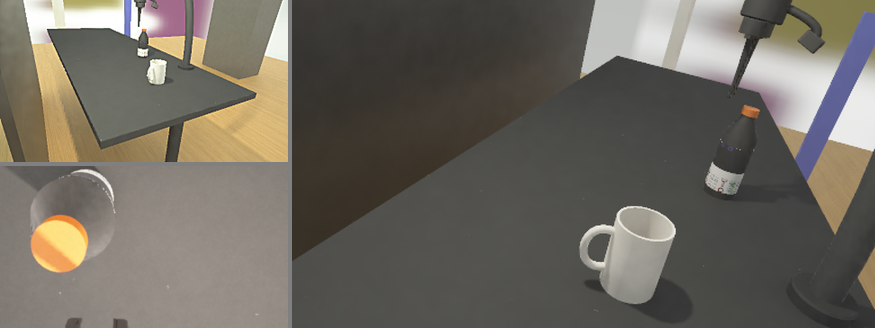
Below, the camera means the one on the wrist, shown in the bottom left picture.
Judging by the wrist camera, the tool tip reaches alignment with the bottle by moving up.
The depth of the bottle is 5 in.
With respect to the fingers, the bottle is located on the left.
